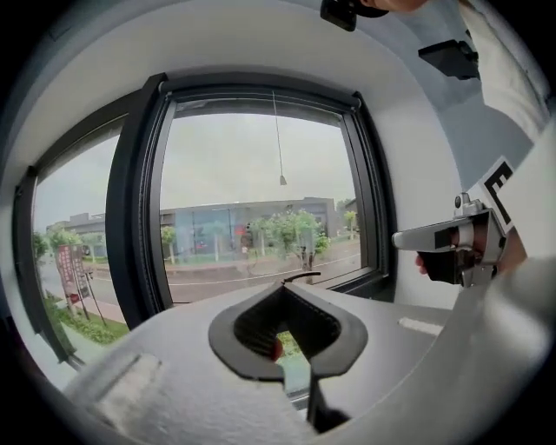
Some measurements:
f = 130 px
Input: What distance is the spot at pixel x=287, y=163 from the camera at in cm? Format: JSON
Output: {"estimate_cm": 41.0}
Input: What distance is the spot at pixel x=184, y=159 from the camera at in cm? Format: JSON
Output: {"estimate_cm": 33.1}
Input: What distance is the spot at pixel x=250, y=262 from the camera at in cm? Format: JSON
Output: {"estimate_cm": 37.0}
Input: What distance is the spot at pixel x=321, y=146 from the camera at in cm? Format: JSON
Output: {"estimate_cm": 44.6}
Input: What distance is the spot at pixel x=246, y=126 from the camera at in cm? Format: JSON
Output: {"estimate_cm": 37.9}
Input: What distance is the spot at pixel x=380, y=292 from the camera at in cm? Format: JSON
Output: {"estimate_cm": 44.7}
